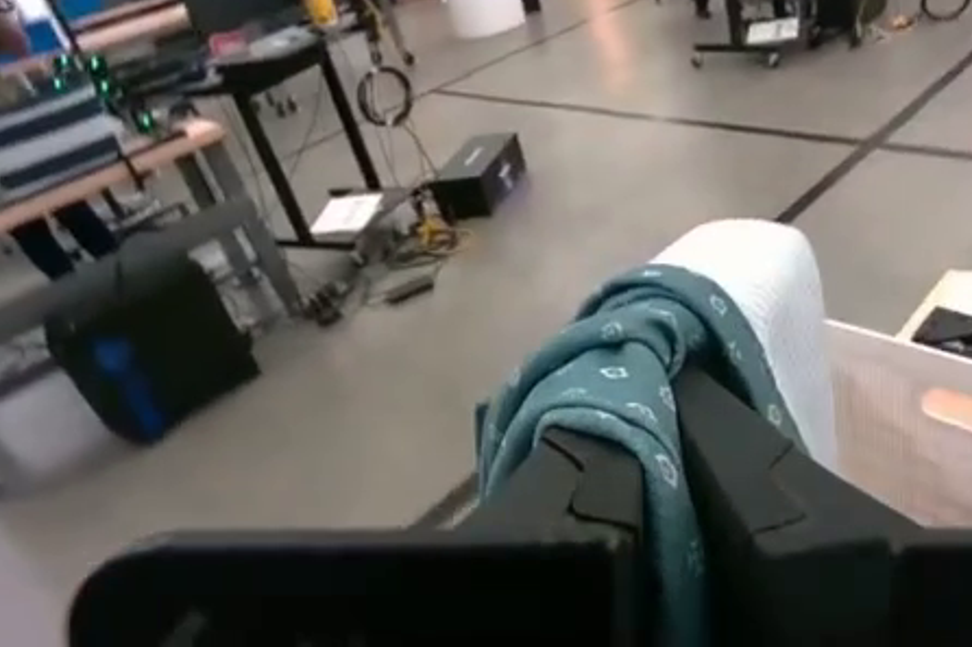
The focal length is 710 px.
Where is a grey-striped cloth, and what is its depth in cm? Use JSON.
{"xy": [44, 138], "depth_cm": 209.9}
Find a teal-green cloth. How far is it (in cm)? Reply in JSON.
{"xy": [591, 386], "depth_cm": 8.6}
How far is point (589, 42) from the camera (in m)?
5.446
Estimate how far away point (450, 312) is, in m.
2.664
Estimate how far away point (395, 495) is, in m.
1.908
